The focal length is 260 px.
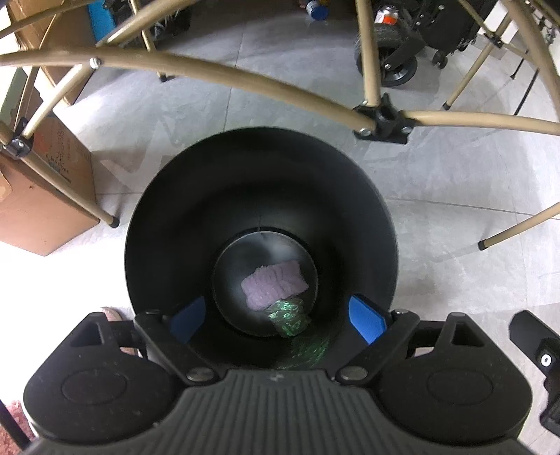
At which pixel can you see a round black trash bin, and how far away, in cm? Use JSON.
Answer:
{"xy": [168, 217], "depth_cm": 23.4}

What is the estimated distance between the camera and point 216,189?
0.277m

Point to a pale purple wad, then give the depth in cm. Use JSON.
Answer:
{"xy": [275, 285], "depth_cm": 40.5}

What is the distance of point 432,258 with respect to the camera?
47.2 cm

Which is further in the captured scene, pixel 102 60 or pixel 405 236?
pixel 405 236

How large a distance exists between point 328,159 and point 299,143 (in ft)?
0.095

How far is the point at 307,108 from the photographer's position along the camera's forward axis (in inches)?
6.29

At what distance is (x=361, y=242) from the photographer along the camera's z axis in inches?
9.69

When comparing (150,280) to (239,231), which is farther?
(239,231)

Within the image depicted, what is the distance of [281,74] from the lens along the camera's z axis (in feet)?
1.944

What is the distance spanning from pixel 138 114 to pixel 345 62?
58.9 cm

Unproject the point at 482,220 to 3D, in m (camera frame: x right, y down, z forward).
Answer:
(0.505, -0.032, 0.503)

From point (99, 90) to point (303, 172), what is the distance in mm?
764

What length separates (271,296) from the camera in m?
0.400

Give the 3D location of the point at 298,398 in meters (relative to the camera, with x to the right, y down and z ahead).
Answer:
(0.004, 0.038, 0.051)

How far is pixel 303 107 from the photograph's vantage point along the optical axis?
159 mm

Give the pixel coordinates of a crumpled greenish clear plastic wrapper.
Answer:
(289,317)

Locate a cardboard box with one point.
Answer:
[39, 196]

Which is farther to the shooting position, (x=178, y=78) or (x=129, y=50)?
(x=178, y=78)

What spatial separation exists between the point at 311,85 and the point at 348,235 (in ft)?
1.607

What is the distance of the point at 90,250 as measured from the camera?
1.477 ft
